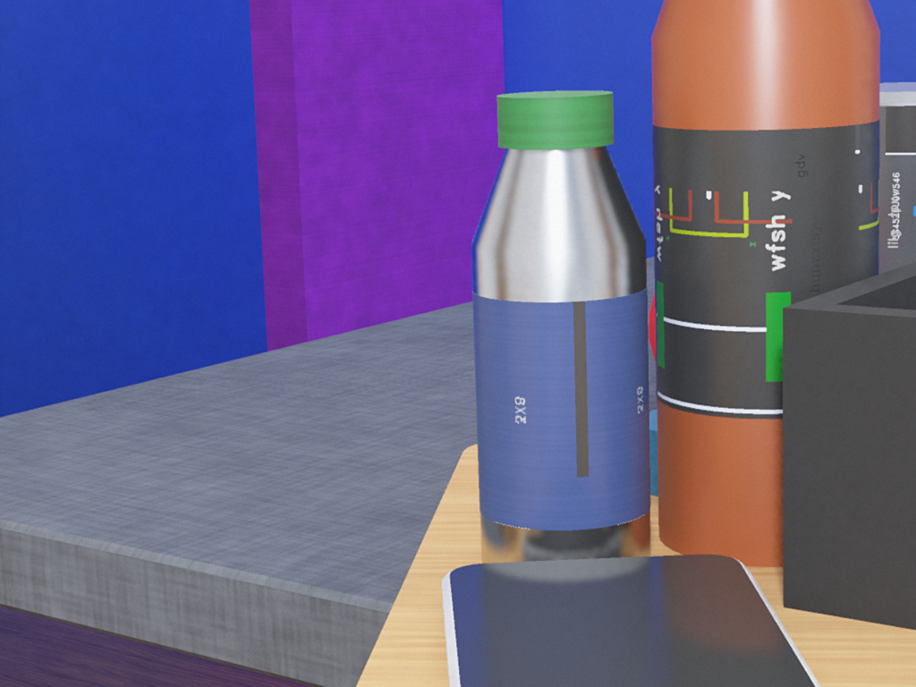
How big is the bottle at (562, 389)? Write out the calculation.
Physical span ≈ 11.9 cm
Endpoints: (555, 91), (566, 559)
Apparent span = sqrt((566 - 555)^2 + (559 - 91)^2) = 468 px
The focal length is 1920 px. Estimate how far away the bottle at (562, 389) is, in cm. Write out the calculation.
Distance = focal length * physical span / apparent span = 1920 * 11.9 / 468 = 48.8 cm
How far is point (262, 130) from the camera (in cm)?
279.6
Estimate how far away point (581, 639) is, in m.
0.43
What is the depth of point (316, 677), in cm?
51.0
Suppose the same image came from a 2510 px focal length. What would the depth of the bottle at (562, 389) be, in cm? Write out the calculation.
Distance = focal length * physical span / apparent span = 2510 * 11.9 / 468 = 63.8 cm
